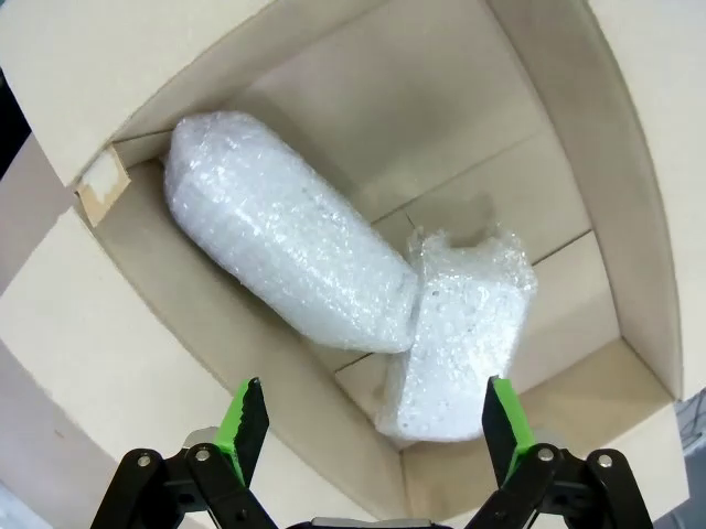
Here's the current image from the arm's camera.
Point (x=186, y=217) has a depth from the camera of 8.2 inches.
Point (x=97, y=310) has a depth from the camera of 7.2 inches.
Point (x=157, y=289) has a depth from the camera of 7.7 inches.
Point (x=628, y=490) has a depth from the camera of 2.9 inches.
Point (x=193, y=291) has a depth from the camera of 8.9 inches.
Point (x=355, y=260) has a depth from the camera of 8.6 inches.
